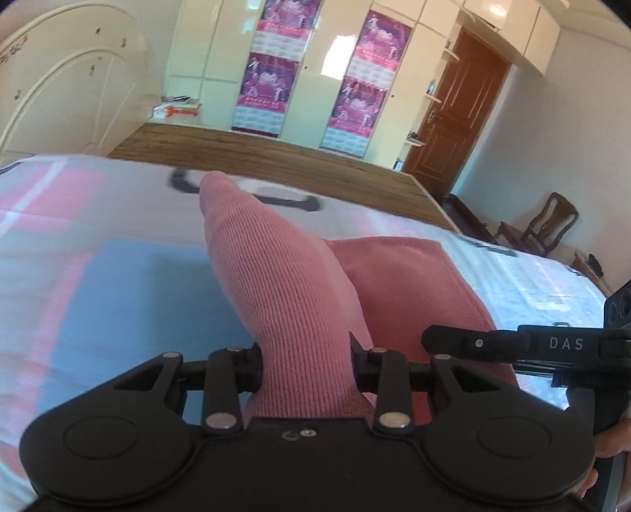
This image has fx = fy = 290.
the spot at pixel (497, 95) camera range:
247 cm.
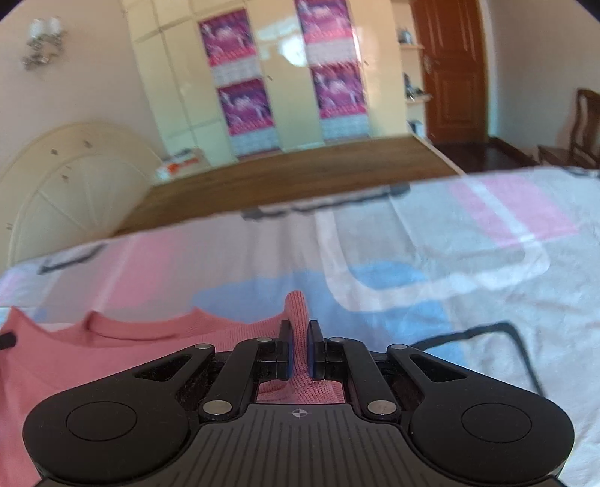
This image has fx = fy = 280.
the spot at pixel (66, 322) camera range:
31 cm.
